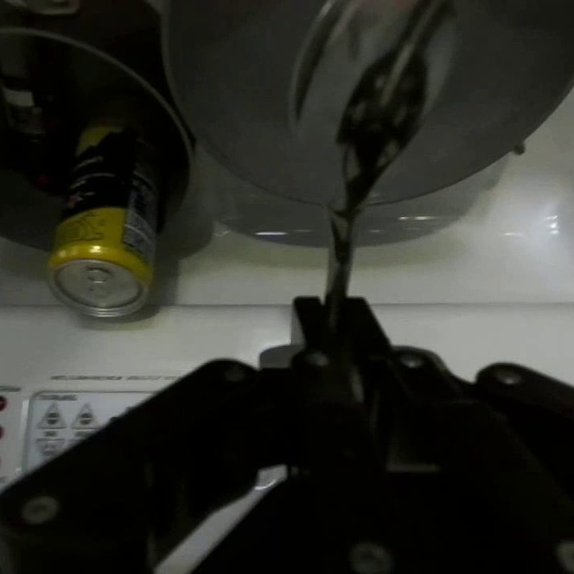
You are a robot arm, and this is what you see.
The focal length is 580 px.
Question: Tell me how long the drink can at x=104, y=232 is, end to end. Measure in metres.
Answer: 0.124 metres

Question: How wide is the drink can at x=104, y=232 where the fingers would close on it, in metres?
Answer: 0.053 metres

Question: Along the viewing direction, how far away is the drink can at x=104, y=232, in metres?
Answer: 0.315 metres

